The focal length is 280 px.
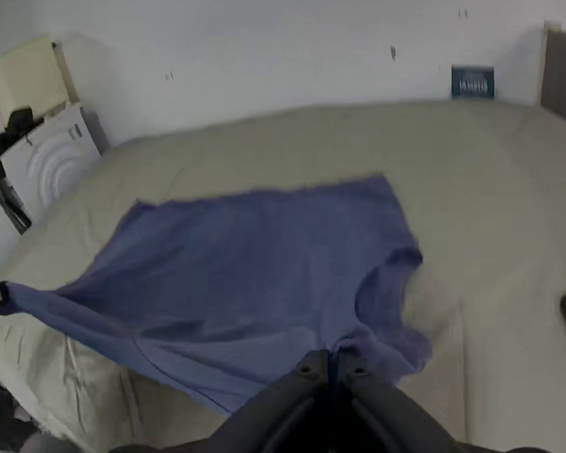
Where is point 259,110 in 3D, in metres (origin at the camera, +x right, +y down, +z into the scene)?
(-0.114, -0.492, 1.164)

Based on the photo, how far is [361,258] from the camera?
1.141ft

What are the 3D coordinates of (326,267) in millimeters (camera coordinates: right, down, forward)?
(55, 52, 355)

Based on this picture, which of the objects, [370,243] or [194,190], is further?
[194,190]

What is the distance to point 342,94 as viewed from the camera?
102.6 cm

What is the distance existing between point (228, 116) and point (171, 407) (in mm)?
1171

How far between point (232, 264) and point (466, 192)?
1.352 feet

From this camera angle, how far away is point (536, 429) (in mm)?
149

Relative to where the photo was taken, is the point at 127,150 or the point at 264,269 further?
the point at 127,150

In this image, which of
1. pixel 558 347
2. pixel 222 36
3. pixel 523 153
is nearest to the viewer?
pixel 558 347

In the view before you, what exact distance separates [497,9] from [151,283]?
1303mm

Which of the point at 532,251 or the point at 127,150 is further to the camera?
the point at 127,150

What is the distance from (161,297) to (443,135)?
70.9cm

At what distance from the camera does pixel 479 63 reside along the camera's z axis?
30.35 inches

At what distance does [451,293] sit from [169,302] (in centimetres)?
38.3

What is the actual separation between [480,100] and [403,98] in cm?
29.9

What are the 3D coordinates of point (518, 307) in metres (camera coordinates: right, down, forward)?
(0.277, 0.099, 0.251)

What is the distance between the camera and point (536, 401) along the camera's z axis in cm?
17.0

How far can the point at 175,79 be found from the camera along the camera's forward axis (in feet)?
3.817

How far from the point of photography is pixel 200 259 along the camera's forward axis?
44.7cm

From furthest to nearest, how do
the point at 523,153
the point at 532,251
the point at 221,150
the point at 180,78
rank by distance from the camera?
the point at 180,78
the point at 221,150
the point at 523,153
the point at 532,251

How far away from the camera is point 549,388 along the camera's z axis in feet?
0.561

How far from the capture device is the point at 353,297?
0.996ft
